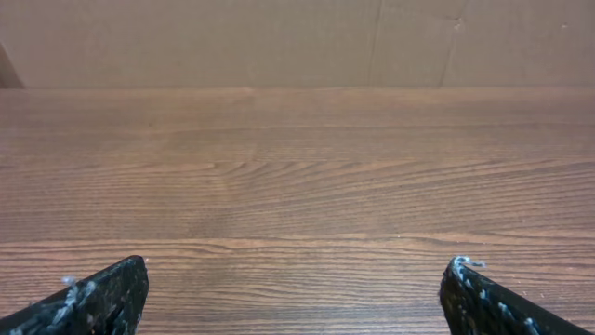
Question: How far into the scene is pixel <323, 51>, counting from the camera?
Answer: about 56 cm

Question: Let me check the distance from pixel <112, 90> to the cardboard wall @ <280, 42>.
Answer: about 33 cm

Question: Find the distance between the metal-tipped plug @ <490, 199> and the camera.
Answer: not in this picture

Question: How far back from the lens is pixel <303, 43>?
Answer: about 55 cm

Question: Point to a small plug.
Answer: not in view

